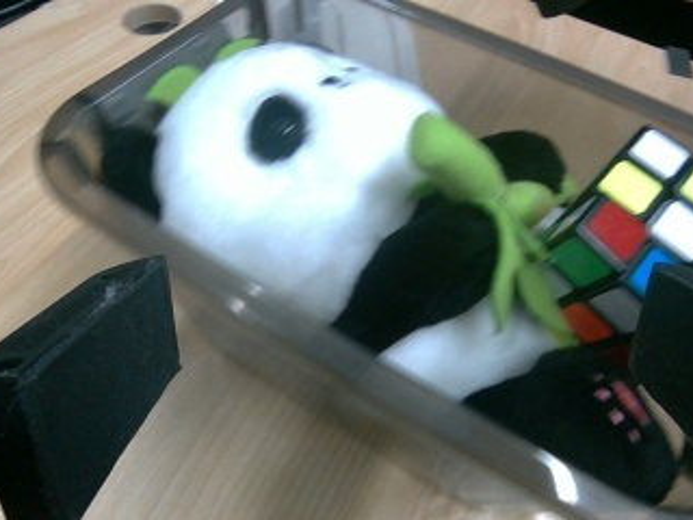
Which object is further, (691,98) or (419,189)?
(691,98)

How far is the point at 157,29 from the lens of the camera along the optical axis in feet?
1.355

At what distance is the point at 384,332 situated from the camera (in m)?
0.160

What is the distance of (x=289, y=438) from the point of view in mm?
231

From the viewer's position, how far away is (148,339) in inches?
3.23

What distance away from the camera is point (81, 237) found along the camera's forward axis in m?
0.288

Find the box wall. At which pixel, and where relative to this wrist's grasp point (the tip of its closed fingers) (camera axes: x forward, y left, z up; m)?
(258, 334), offset (0.013, 0.036, -0.012)

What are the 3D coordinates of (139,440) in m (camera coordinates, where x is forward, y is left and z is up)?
(0.227, 0.099, -0.087)

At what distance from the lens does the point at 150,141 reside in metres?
0.181

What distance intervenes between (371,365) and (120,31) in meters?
0.411

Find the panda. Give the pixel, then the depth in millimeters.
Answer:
(312, 204), 154 millimeters

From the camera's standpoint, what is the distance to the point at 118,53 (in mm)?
386

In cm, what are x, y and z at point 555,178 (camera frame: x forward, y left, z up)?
(19.5, -8.8, 3.4)

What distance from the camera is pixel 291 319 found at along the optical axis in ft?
0.411

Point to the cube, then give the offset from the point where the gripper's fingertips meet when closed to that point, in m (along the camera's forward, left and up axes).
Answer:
(681, 228), offset (0.032, -0.094, 0.018)

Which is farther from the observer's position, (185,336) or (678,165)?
(185,336)

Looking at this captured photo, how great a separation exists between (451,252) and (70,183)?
0.120m

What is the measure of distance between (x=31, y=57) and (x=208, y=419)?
333 mm

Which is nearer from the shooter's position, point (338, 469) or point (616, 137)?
point (616, 137)

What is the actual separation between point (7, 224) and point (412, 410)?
0.290 m
